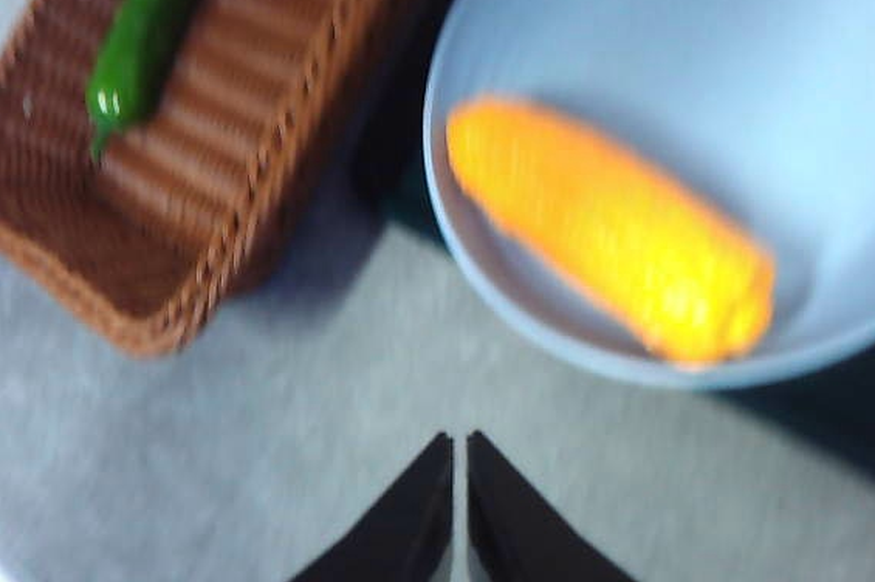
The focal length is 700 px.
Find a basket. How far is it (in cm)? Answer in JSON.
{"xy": [259, 209], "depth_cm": 26.5}
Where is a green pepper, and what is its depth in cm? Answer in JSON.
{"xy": [146, 34], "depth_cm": 34.5}
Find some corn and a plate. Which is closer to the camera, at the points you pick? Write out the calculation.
Corn: pixel (614, 228), depth ≈ 22.0 cm
Plate: pixel (816, 54), depth ≈ 24.9 cm
Compare the depths: 22.0 < 24.9
Closer: corn
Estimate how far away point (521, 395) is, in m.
0.270
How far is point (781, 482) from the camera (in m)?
0.230
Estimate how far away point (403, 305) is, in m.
0.297
